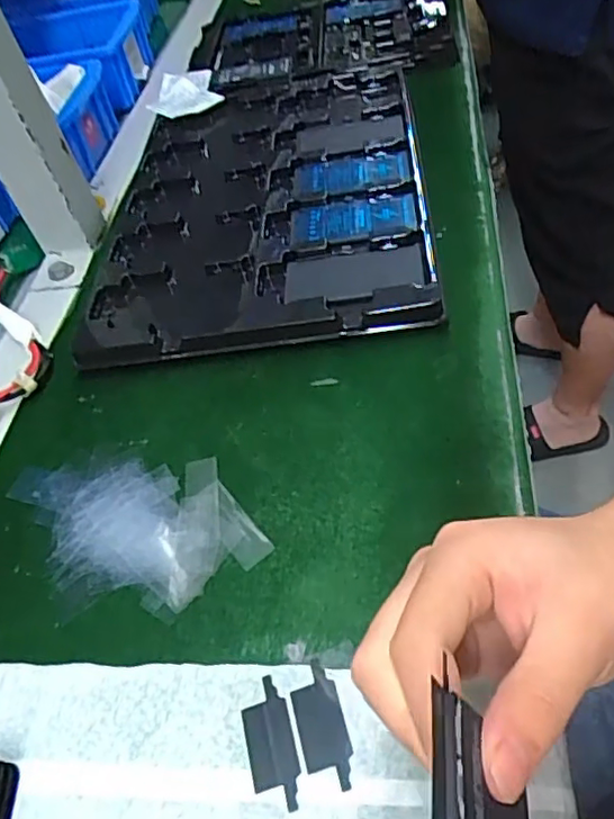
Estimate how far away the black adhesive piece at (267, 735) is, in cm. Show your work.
Edge pixels: (264, 675), (291, 812)
Real span: about 5.5 cm
Span in pixels = sqrt((291 - 264)^2 + (812 - 675)^2) = 140 px
Focal length: about 660 px
Depth = focal length * real span / span in pixels = 660 * 5.5 / 140 = 25.9 cm
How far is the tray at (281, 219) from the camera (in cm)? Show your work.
Edge pixels: (72, 344), (443, 297)
Real span: about 28.0 cm
Span in pixels = sqrt((443 - 72)^2 + (344 - 297)^2) = 374 px
Depth = focal length * real span / span in pixels = 660 * 28.0 / 374 = 49.4 cm
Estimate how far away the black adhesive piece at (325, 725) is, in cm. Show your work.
Edge pixels: (313, 659), (343, 791)
Real span: about 5.4 cm
Span in pixels = sqrt((343 - 313)^2 + (791 - 659)^2) = 135 px
Depth = focal length * real span / span in pixels = 660 * 5.4 / 135 = 26.4 cm
